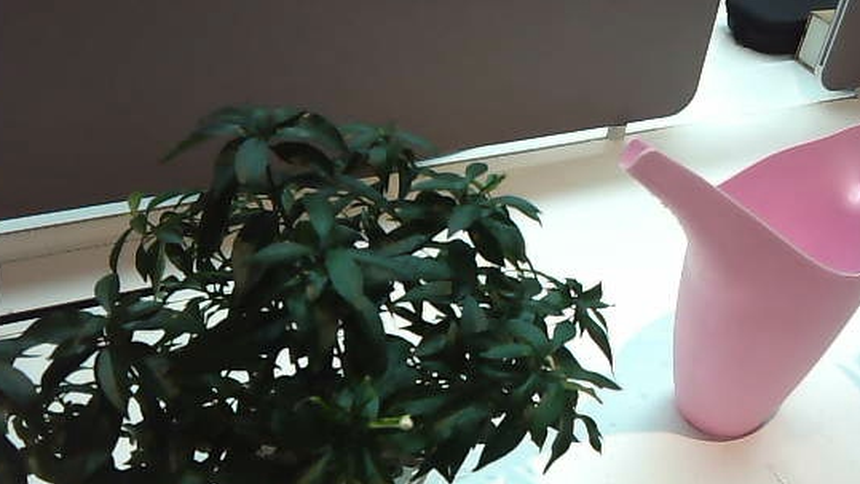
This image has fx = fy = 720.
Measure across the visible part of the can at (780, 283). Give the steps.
Physical size ≈ 18.0 cm
Edges: (772, 153), (788, 397)
Size in pixels = √((788 - 772)² + (397 - 153)²) = 245 px
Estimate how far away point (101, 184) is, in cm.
71.0
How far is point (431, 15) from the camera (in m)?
0.711
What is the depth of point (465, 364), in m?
0.266
